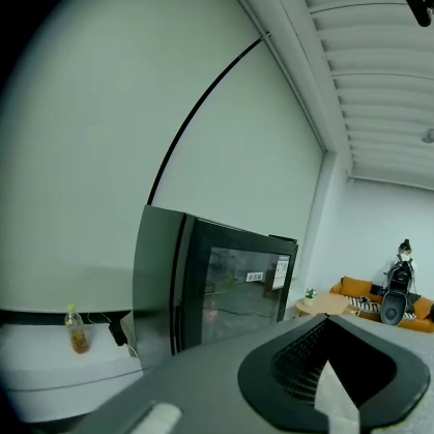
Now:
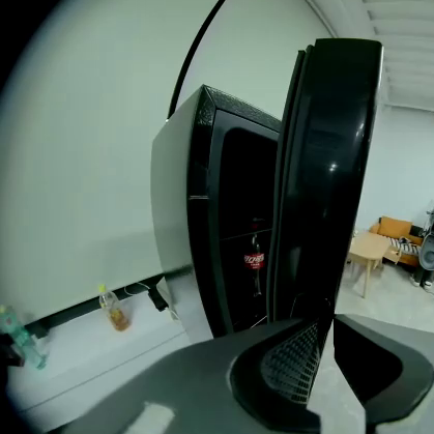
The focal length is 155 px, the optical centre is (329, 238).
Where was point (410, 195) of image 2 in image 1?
[369, 256]
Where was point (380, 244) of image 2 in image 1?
[339, 304]
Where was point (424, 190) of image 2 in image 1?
[379, 251]
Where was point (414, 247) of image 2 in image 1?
[375, 305]
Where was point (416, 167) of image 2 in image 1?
[374, 231]
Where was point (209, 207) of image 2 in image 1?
[185, 280]
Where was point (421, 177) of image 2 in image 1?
[378, 240]
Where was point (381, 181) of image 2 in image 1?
[343, 245]
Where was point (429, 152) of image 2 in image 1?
[385, 218]
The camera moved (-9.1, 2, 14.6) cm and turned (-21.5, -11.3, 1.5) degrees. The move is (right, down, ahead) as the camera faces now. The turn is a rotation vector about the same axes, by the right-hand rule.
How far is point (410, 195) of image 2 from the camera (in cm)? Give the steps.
In image 1: (369, 256)
Lens distortion: too large to triangulate
Depth: about 242.2 cm
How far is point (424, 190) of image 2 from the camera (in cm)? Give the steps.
In image 1: (379, 251)
Lens distortion: too large to triangulate
Depth: about 230.7 cm
